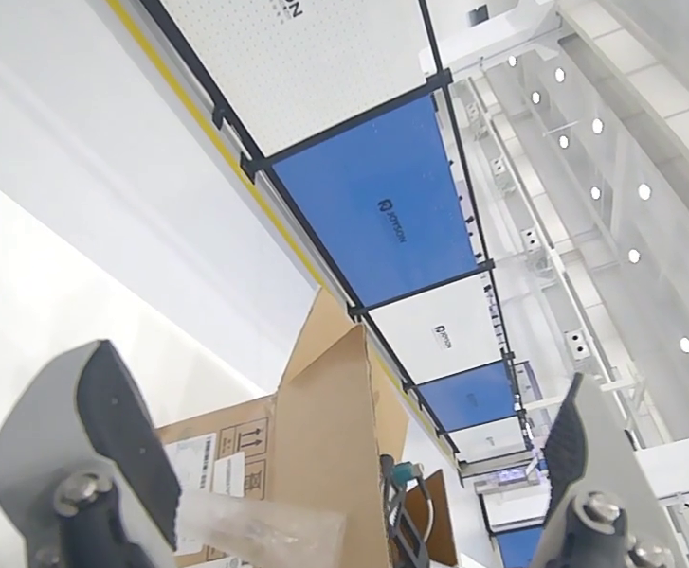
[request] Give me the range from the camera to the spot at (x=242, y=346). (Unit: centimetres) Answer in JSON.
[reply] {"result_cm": 199.3}
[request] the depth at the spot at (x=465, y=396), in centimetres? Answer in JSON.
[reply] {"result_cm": 463.1}
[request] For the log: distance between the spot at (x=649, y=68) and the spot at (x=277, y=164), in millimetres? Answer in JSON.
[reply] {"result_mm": 5665}
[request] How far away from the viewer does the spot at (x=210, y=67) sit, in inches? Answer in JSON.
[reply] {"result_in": 88.8}
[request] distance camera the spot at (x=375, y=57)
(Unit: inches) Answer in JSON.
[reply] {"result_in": 89.2}
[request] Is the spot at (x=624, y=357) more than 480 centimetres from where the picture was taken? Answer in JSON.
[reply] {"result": true}
